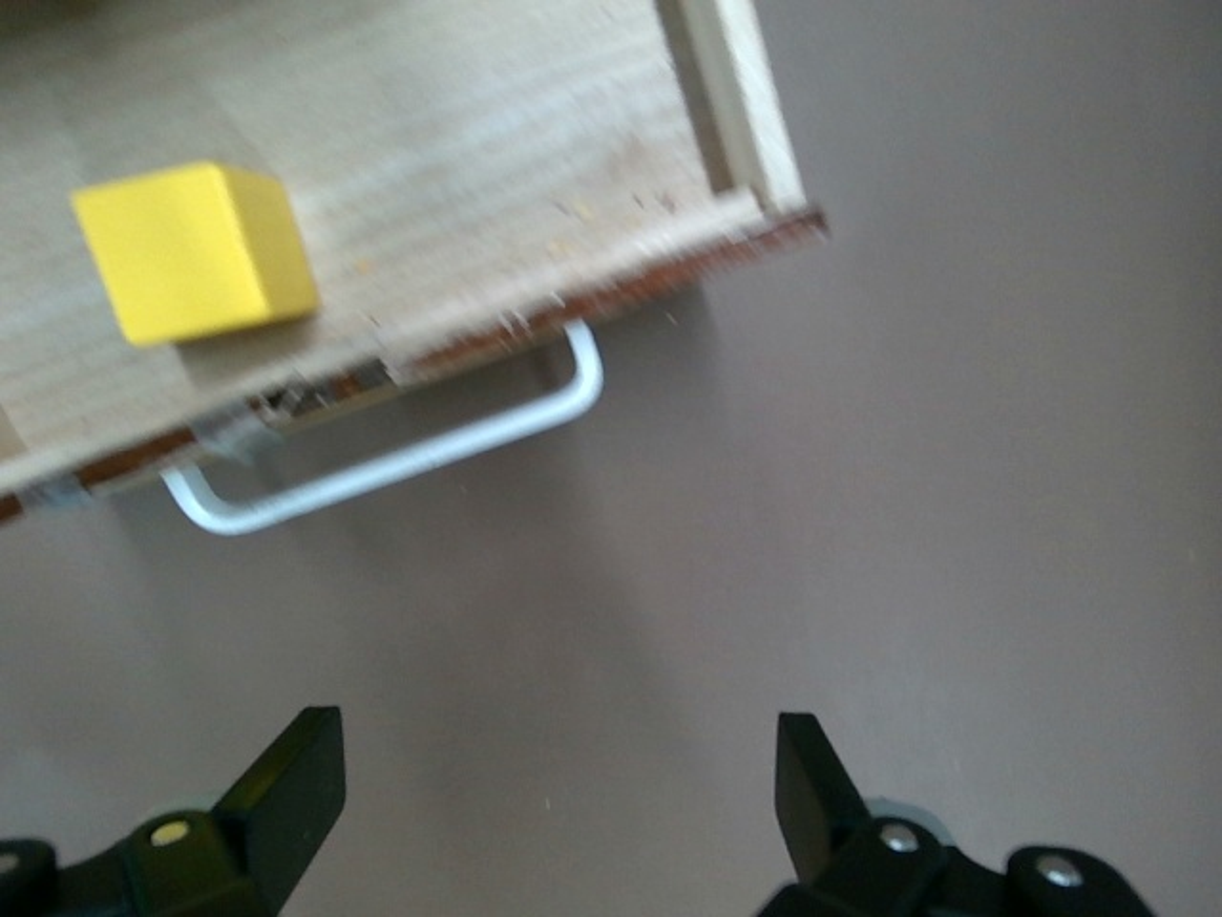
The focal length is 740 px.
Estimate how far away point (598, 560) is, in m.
0.434
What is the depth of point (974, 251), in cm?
39.8
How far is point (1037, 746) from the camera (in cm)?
46.1
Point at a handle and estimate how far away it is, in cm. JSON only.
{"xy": [214, 514], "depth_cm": 27.8}
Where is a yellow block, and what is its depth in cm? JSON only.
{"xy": [197, 249], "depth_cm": 23.6}
